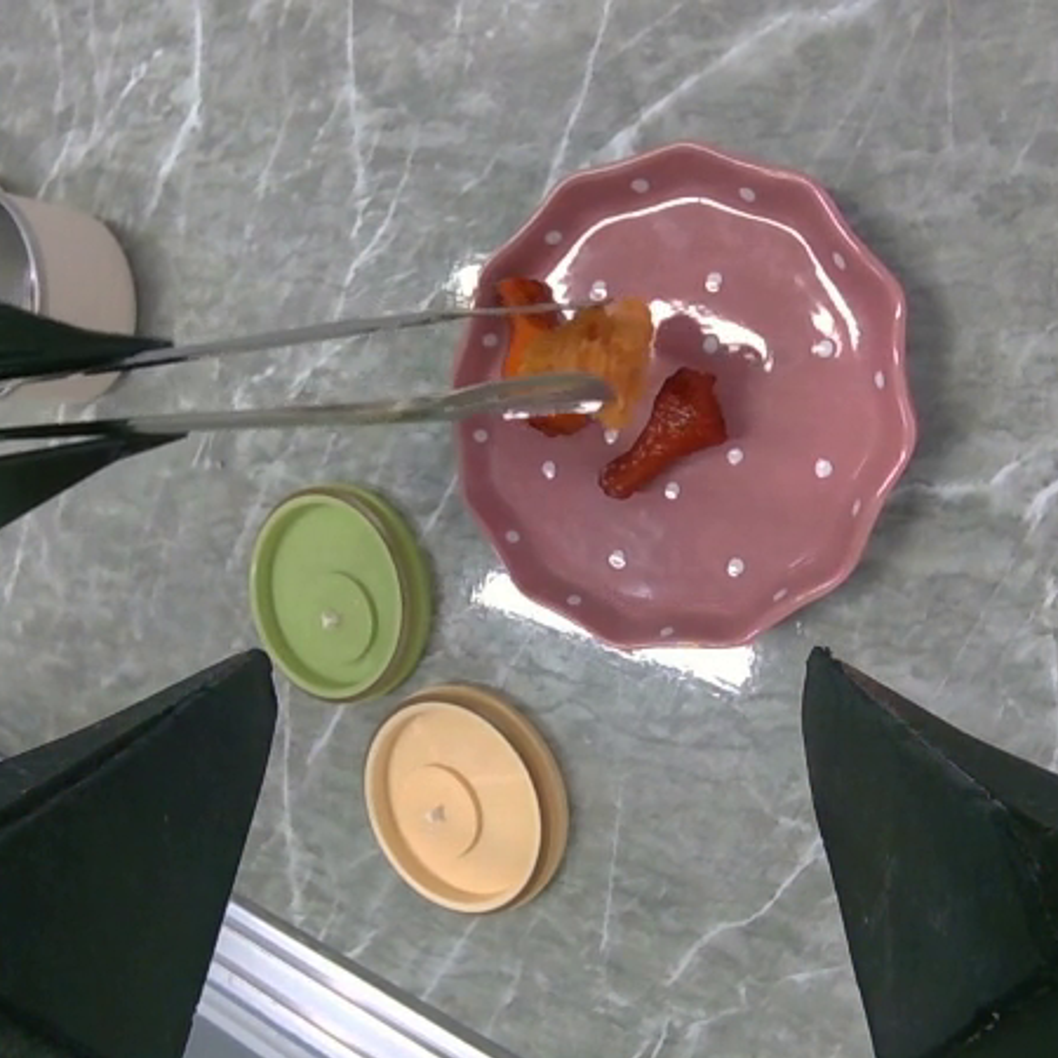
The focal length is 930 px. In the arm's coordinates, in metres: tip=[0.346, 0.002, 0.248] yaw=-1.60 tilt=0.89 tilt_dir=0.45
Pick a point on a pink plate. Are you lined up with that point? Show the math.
Pink plate: at (784, 471)
Where the gripper would land if lowered vertically: (849, 553)
Gap right in the picture ≈ -0.029 m
Gap up in the picture ≈ 0.029 m
Picture right, in the arm's axes = (cos(yaw), sin(yaw)) = (cos(-1.60), sin(-1.60)) = (-0.029, -1.000)
Picture up, in the arm's axes = (-sin(yaw), cos(yaw)) = (1.000, -0.029)
Move = gap right × picture right + gap up × picture up = -0.029 × (-0.029, -1.000) + 0.029 × (1.000, -0.029) = (0.030, 0.028) m
Target = tip + move = (0.346, 0.002) + (0.030, 0.028) = (0.376, 0.030) m
Distance to move = √(0.030² + 0.028²) = 0.041 m
Lined up (within 0.02 m)? 0.041 ≥ 0.02, so no
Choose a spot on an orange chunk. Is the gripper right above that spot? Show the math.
Orange chunk: at (584, 353)
Where the gripper would land if lowered vertically: (849, 553)
Gap right in the picture ≈ -0.081 m
Gap up in the picture ≈ 0.071 m
Picture right, in the arm's axes = (cos(yaw), sin(yaw)) = (cos(-1.60), sin(-1.60)) = (-0.029, -1.000)
Picture up, in the arm's axes = (-sin(yaw), cos(yaw)) = (1.000, -0.029)
Move = gap right × picture right + gap up × picture up = -0.081 × (-0.029, -1.000) + 0.071 × (1.000, -0.029) = (0.073, 0.079) m
Target = tip + move = (0.346, 0.002) + (0.073, 0.079) = (0.419, 0.081) m
Distance to move = √(0.073² + 0.079²) = 0.108 m
Lined up (within 0.02 m)? 0.108 ≥ 0.02, so no
